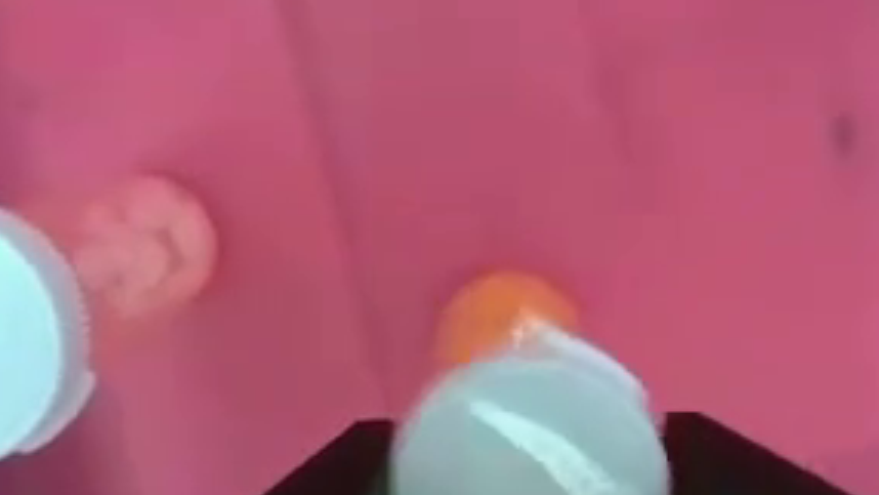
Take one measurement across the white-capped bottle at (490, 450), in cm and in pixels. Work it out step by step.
True span ≈ 2.4 cm
Edges: (394, 450), (662, 450)
Apparent span = 662 − 394 = 268 px
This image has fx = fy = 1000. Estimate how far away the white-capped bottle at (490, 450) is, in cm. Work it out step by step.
Depth = focal length × true span / apparent span = 1000 × 2.4 / 268 = 9.0 cm
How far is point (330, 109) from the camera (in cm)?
15.3
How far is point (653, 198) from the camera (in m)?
0.151
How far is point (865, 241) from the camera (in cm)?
15.0
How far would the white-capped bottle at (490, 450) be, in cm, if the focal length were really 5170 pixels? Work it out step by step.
Depth = focal length × true span / apparent span = 5170 × 2.4 / 268 = 46.3 cm
